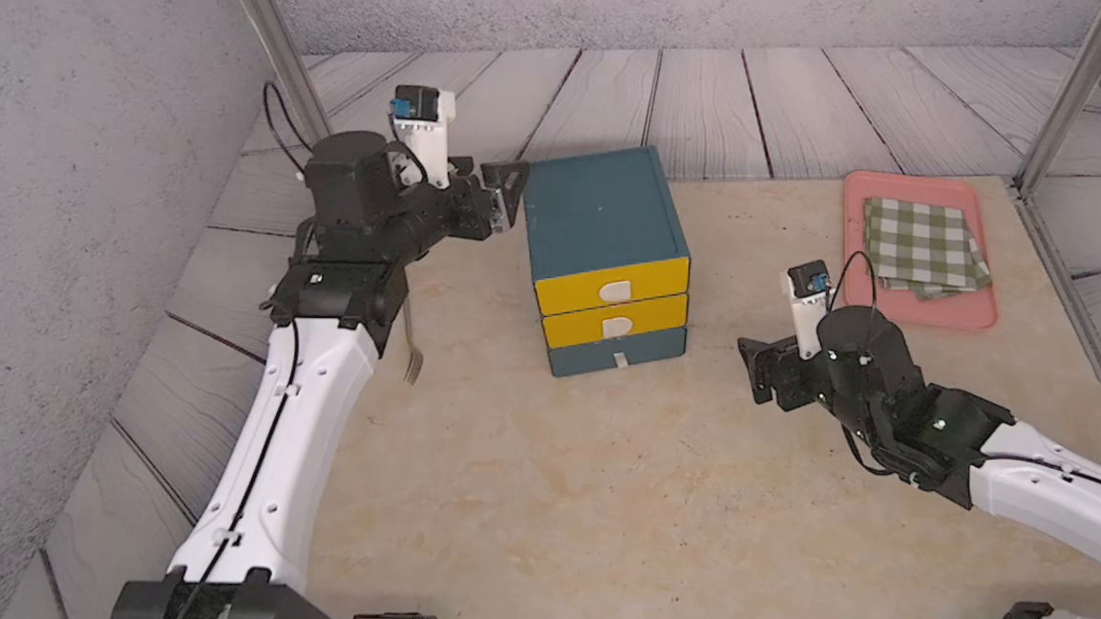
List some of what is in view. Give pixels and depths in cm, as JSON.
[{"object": "pink tray", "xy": [914, 241], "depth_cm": 113.9}, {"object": "green checked cloth", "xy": [919, 247], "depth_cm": 112.7}]
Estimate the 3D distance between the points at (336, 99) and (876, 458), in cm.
96.2
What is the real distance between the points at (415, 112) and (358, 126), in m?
0.613
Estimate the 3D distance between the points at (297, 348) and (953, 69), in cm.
99.6
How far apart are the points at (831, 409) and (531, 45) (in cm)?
69.5
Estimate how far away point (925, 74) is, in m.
1.116
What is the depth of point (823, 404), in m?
0.684
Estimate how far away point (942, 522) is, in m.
0.869
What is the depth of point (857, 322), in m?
0.614
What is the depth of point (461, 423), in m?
0.957
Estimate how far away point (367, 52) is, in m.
1.079
